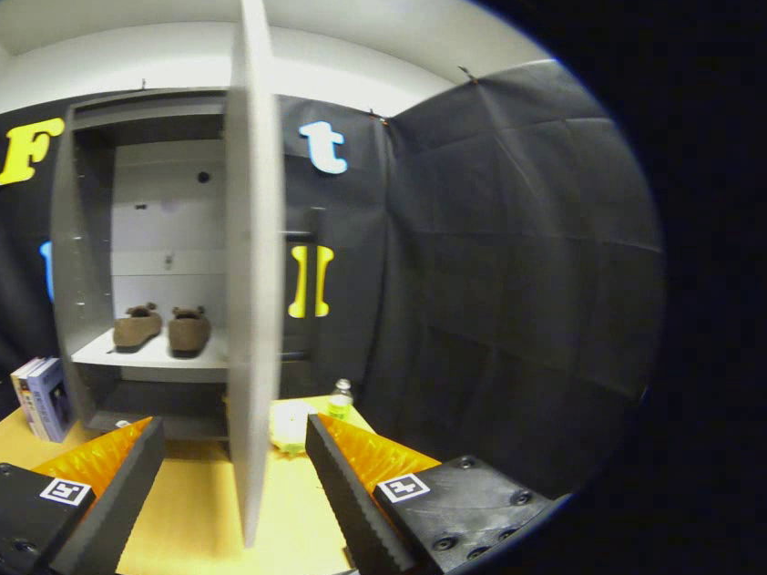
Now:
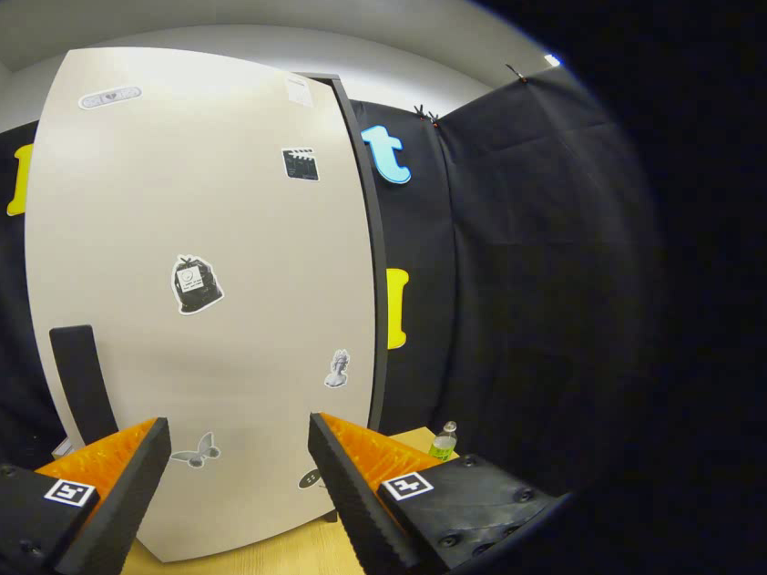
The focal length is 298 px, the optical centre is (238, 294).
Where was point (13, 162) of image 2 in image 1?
[5, 141]
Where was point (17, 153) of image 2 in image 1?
[10, 133]
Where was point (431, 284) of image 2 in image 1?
[357, 264]
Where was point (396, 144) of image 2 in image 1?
[338, 139]
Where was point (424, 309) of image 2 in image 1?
[349, 285]
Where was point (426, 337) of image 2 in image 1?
[352, 312]
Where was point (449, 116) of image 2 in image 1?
[399, 115]
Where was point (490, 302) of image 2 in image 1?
[413, 284]
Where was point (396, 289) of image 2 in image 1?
[322, 265]
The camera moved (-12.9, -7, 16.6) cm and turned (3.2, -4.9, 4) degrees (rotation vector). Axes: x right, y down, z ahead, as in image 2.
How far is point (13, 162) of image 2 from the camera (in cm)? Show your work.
Match in image 1: (5, 141)
Lens distortion: too large to triangulate
Depth by eye ~ 69.8 cm
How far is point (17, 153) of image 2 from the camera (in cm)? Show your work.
Match in image 1: (10, 133)
Lens distortion: too large to triangulate
Depth by eye ~ 69.5 cm
